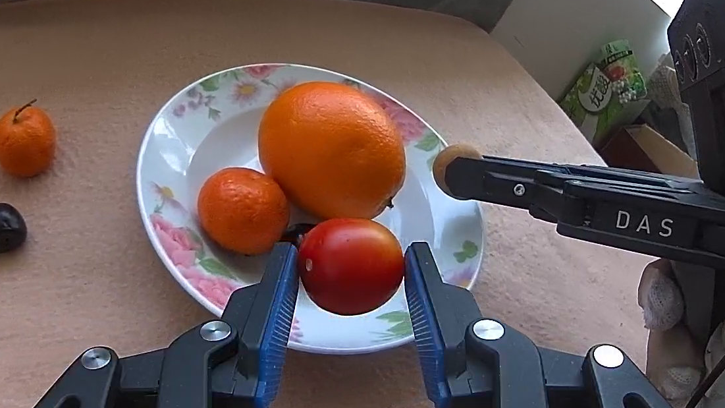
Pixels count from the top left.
1. Dragging both straight at the camera, does the large round orange at [328, 144] reach it after the red tomato at [350, 263]?
yes
2. For someone facing the lens head-on, which arm, left or right, could reach the smaller orange fruit at [244, 209] without crossing their body?
right
3. A gripper starting at the camera moves straight at a fixed speed. Which of the large round orange at [328, 144] or the red tomato at [350, 263] takes less time to reach?
the red tomato
4. Would the large round orange at [328, 144] have a bigger row number than the red tomato at [350, 263] in an image array where row 0 is the top?
no
